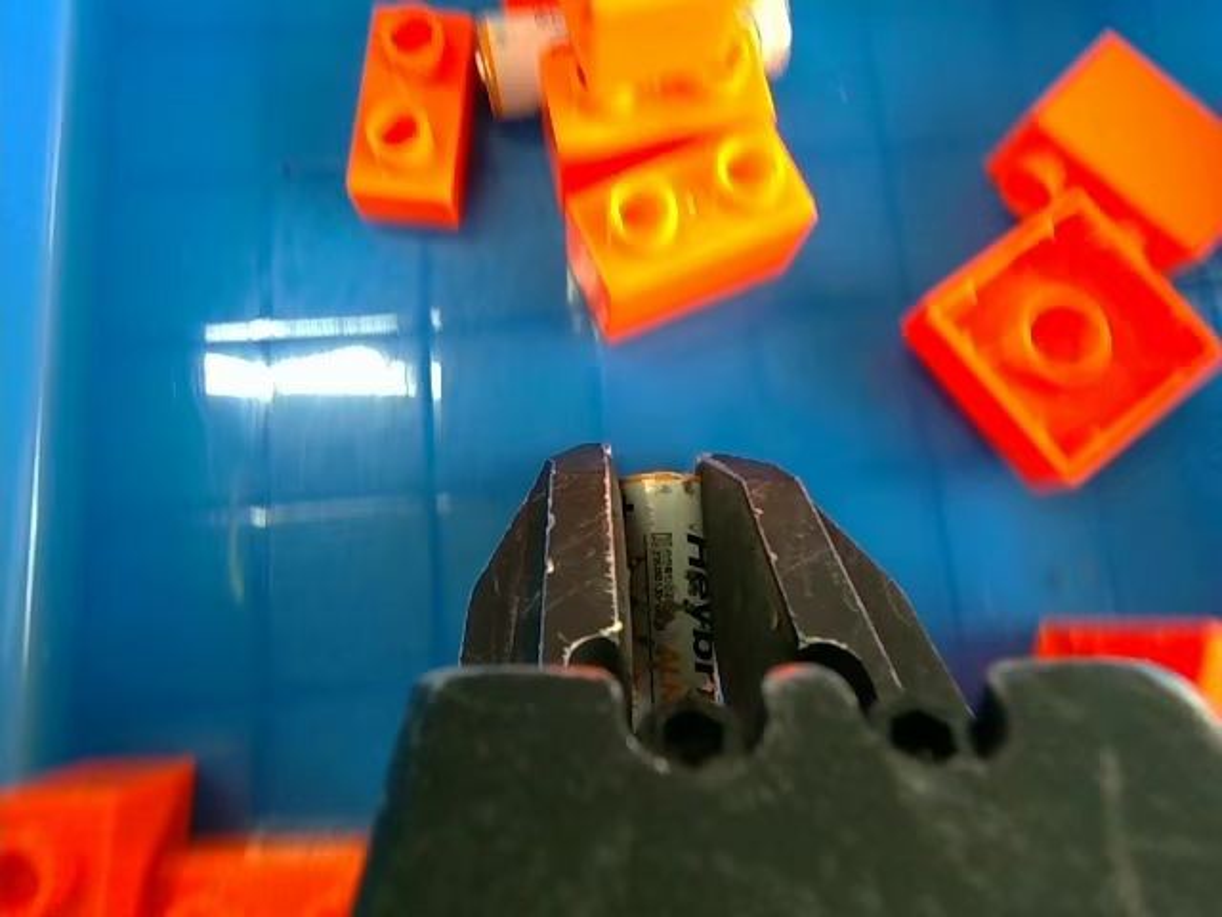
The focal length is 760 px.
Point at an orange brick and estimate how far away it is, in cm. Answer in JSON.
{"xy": [413, 109], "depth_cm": 11.0}
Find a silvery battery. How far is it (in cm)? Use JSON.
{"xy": [663, 526], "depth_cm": 10.5}
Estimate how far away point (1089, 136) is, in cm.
10.8
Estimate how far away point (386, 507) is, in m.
0.11
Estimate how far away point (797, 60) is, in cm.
12.9
